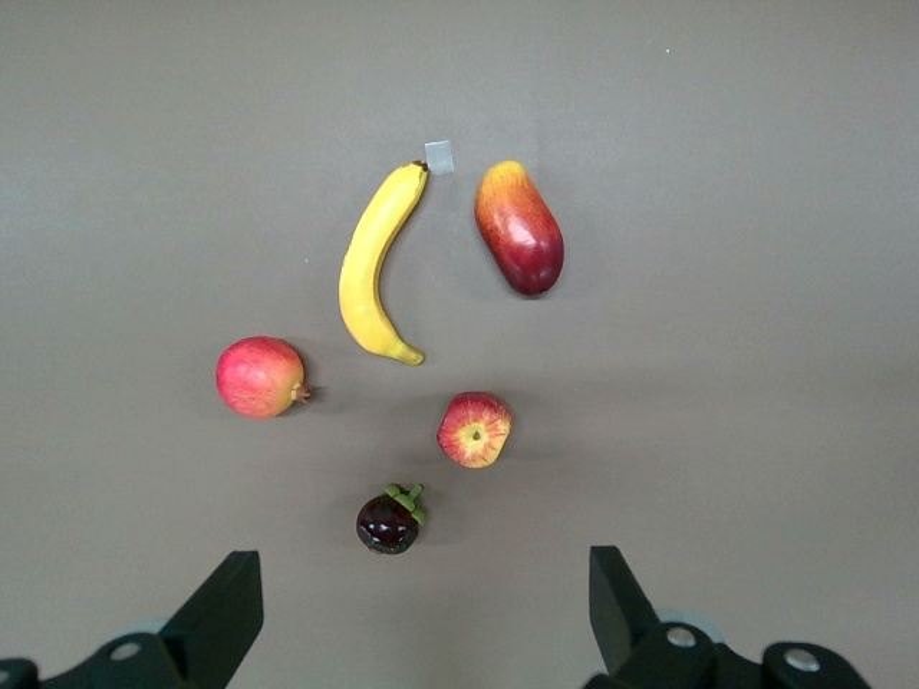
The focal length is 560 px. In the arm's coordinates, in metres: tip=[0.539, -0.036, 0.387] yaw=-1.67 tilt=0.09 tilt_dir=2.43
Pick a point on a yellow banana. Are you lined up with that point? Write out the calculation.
Yellow banana: pixel (371, 264)
Spot straight below the gripper: (475, 348)
Offset right in the picture: about -0.093 m
Offset up in the picture: about 0.083 m
Picture right, in the arm's axes = (cos(yaw), sin(yaw)) = (cos(-1.67), sin(-1.67)) = (-0.099, -0.995)
Picture up, in the arm's axes = (-sin(yaw), cos(yaw)) = (0.995, -0.099)
Move = offset right * picture right + offset up * picture up = -0.093 * (-0.099, -0.995) + 0.083 * (0.995, -0.099) = (0.092, 0.084) m
New position = tip + move = (0.539, -0.036) + (0.092, 0.084) = (0.631, 0.048) m
Distance to move = sqrt(0.092^2 + 0.084^2) = 0.125 m
Lined up (within 0.02 m)? 0.125 >= 0.02, so no
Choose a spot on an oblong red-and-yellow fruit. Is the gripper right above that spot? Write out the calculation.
Oblong red-and-yellow fruit: pixel (520, 228)
Spot straight below the gripper: (475, 348)
Offset right in the picture: about 0.042 m
Offset up in the picture: about 0.112 m
Picture right, in the arm's axes = (cos(yaw), sin(yaw)) = (cos(-1.67), sin(-1.67)) = (-0.099, -0.995)
Picture up, in the arm's axes = (-sin(yaw), cos(yaw)) = (0.995, -0.099)
Move = offset right * picture right + offset up * picture up = 0.042 * (-0.099, -0.995) + 0.112 * (0.995, -0.099) = (0.107, -0.053) m
New position = tip + move = (0.539, -0.036) + (0.107, -0.053) = (0.646, -0.089) m
Distance to move = sqrt(0.107^2 + (-0.053)^2) = 0.119 m
Lined up (within 0.02 m)? 0.119 >= 0.02, so no
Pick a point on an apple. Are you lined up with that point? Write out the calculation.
Apple: pixel (474, 428)
Spot straight below the gripper: (475, 348)
Offset right in the picture: about 0.000 m
Offset up in the picture: about -0.064 m
Picture right, in the arm's axes = (cos(yaw), sin(yaw)) = (cos(-1.67), sin(-1.67)) = (-0.099, -0.995)
Picture up, in the arm's axes = (-sin(yaw), cos(yaw)) = (0.995, -0.099)
Move = offset right * picture right + offset up * picture up = 0.000 * (-0.099, -0.995) + (-0.064) * (0.995, -0.099) = (-0.064, 0.006) m
New position = tip + move = (0.539, -0.036) + (-0.064, 0.006) = (0.475, -0.030) m
Distance to move = sqrt((-0.064)^2 + 0.006^2) = 0.064 m
Lined up (within 0.02 m)? 0.064 >= 0.02, so no
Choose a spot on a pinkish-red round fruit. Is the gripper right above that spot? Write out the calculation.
Pinkish-red round fruit: pixel (260, 376)
Spot straight below the gripper: (475, 348)
Offset right in the picture: about -0.191 m
Offset up in the picture: about -0.013 m
Picture right, in the arm's axes = (cos(yaw), sin(yaw)) = (cos(-1.67), sin(-1.67)) = (-0.099, -0.995)
Picture up, in the arm's axes = (-sin(yaw), cos(yaw)) = (0.995, -0.099)
Move = offset right * picture right + offset up * picture up = -0.191 * (-0.099, -0.995) + (-0.013) * (0.995, -0.099) = (0.006, 0.191) m
New position = tip + move = (0.539, -0.036) + (0.006, 0.191) = (0.545, 0.155) m
Distance to move = sqrt(0.006^2 + 0.191^2) = 0.191 m
Lined up (within 0.02 m)? 0.191 >= 0.02, so no
